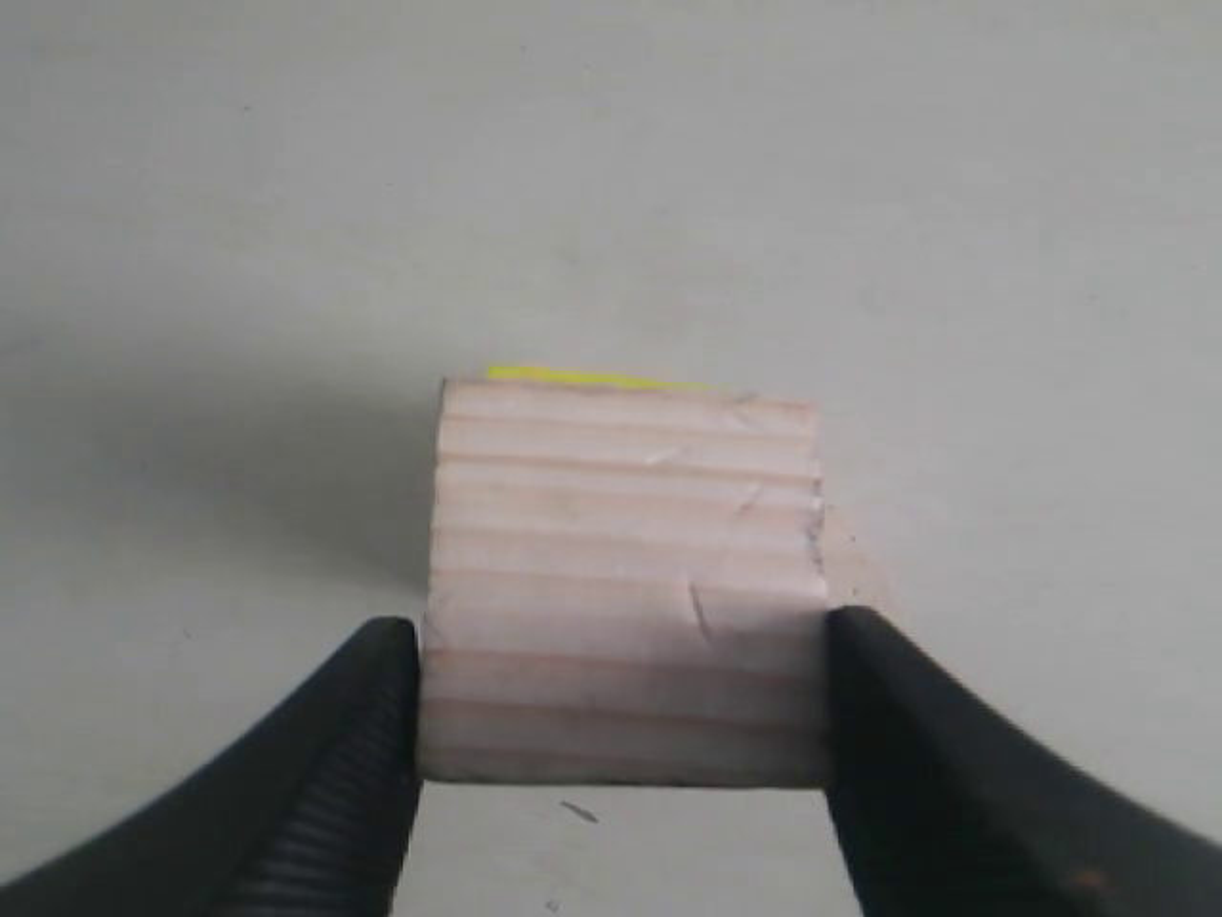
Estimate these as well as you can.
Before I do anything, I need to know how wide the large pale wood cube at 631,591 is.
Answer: About 0.046 metres, judging by the image.
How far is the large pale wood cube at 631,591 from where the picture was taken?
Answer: Somewhere near 0.108 metres.
